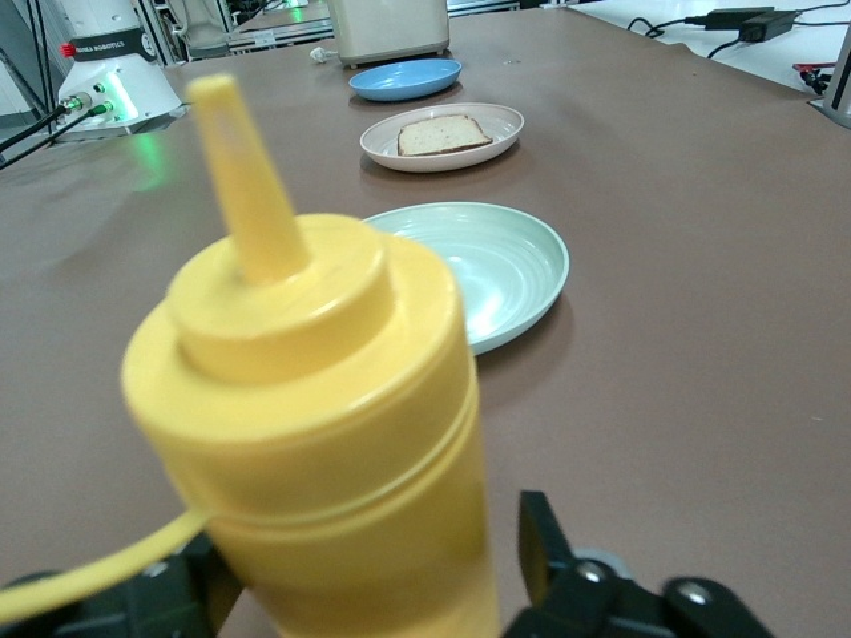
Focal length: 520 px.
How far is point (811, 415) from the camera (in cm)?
25.6
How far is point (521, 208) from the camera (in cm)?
48.1
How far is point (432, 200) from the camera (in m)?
0.520
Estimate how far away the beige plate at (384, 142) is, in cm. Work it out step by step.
Actual size ≈ 19.2 cm
Opposite edges: (363, 150), (524, 125)
Size in the image = sqrt((524 - 363)^2 + (150 - 125)^2) = 163 px
Distance = focal length * actual size / size in the image = 520 * 19.2 / 163 = 61.3 cm
